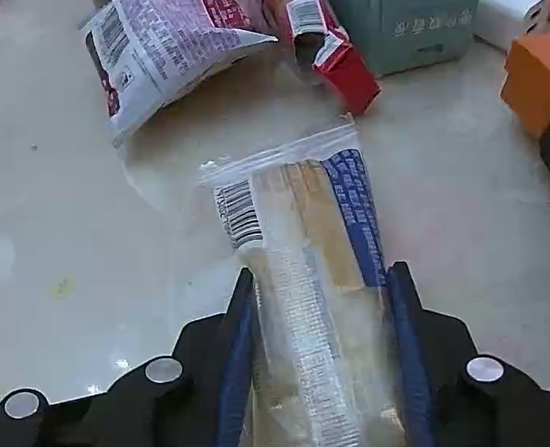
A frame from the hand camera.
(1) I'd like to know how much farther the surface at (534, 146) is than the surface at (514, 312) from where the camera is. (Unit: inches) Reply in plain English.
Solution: The surface at (534, 146) is 1.4 in farther back.
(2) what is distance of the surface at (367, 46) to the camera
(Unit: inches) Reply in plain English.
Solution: About 6.9 in from the camera.
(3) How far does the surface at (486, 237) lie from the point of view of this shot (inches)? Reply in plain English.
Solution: 5.4 in, roughly.
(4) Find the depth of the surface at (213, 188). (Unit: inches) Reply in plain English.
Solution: The depth is 6.2 in.
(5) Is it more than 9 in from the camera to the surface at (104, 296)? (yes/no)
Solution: no
